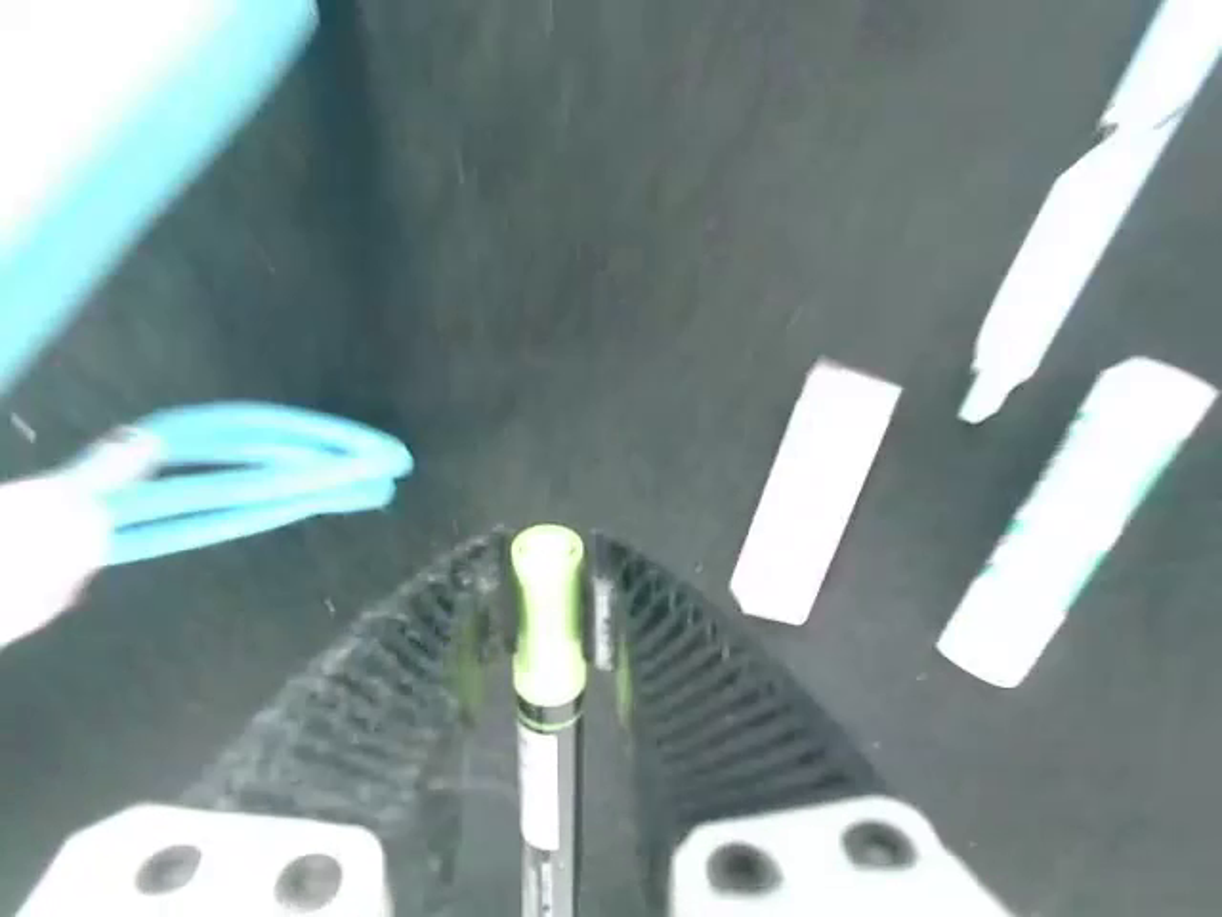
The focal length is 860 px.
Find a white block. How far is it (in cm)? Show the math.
Position in the image: (816, 490)
Edges: (759, 616), (859, 372)
Apparent size = sqrt((859 - 759)**2 + (616 - 372)**2) = 264 px
Actual size ~ 6.8 cm
Distance = focal length * actual size / apparent size = 860 * 6.8 / 264 = 22.2 cm
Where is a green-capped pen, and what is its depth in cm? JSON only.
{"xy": [548, 570], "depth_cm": 12.2}
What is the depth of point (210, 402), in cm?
20.8
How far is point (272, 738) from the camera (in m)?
0.088
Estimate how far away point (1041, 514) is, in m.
0.213
